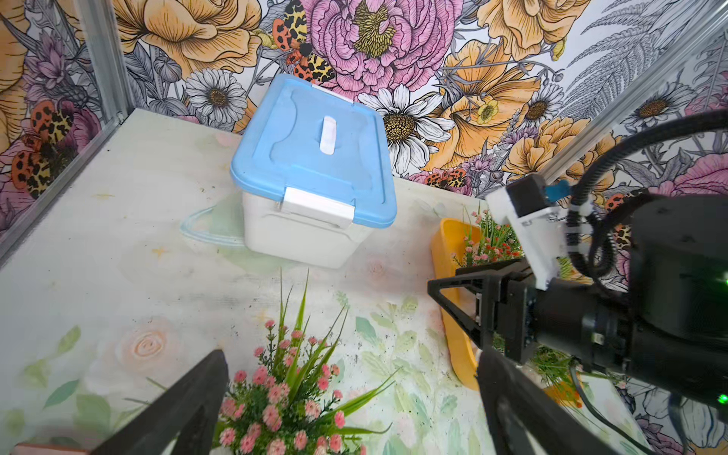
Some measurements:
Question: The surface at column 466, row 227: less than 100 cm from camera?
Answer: yes

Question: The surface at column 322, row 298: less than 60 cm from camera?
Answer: yes

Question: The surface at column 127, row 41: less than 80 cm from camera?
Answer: yes

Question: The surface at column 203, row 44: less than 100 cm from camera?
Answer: yes

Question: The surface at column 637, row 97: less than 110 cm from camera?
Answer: yes

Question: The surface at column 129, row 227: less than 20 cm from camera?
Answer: no

